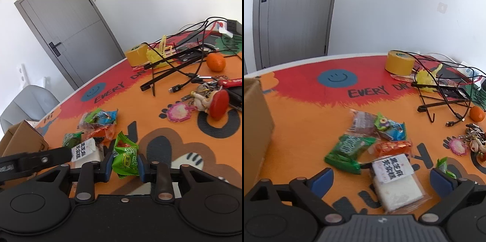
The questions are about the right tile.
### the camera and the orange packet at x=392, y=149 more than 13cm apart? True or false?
True.

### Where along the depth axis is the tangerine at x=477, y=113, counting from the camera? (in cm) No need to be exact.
The tangerine at x=477, y=113 sits about 34cm away.

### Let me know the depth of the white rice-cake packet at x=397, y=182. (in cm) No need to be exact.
Depth: 18cm.

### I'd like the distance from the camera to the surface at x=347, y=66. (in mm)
It's roughly 437mm from the lens.

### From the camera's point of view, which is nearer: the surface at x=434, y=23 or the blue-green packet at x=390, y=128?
The blue-green packet at x=390, y=128, by the look of it.

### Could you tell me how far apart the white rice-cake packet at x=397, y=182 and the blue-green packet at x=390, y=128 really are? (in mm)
It's about 90mm.

